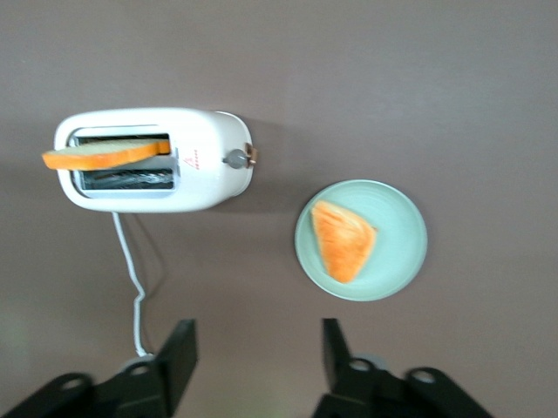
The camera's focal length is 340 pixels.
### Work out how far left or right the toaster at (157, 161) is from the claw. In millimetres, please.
146 millimetres left.

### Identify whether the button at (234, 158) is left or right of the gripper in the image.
Left.

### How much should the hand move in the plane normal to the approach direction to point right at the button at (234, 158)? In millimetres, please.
50 millimetres left, 82 millimetres up.

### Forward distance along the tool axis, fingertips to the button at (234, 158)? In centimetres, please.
About 26.7 centimetres.

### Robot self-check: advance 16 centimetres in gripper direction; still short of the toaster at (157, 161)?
Yes.

